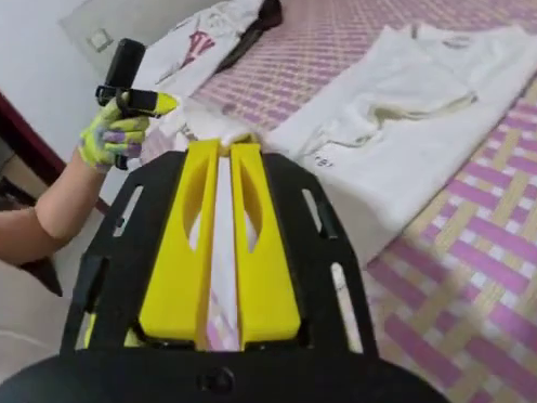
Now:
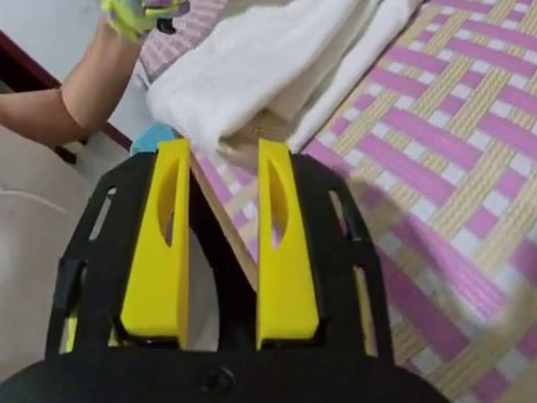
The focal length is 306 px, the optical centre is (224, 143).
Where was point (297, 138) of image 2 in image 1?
hidden
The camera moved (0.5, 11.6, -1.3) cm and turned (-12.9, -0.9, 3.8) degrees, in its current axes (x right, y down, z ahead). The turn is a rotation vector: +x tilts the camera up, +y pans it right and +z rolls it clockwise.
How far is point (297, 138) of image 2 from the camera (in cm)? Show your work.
In image 1: hidden, so can't triangulate
Estimated depth ≈ 27.2 cm
